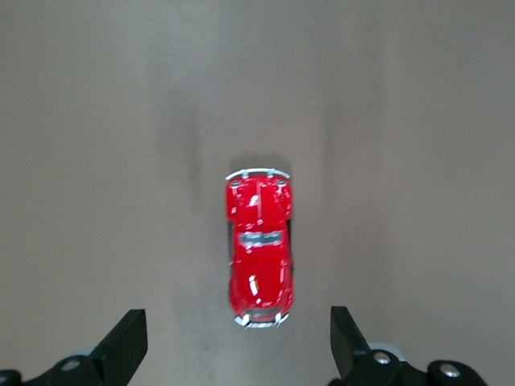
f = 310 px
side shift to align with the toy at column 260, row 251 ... right 1 cm
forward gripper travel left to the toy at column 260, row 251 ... 4 cm
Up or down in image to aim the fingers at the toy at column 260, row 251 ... up
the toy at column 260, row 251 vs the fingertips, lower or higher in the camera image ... higher
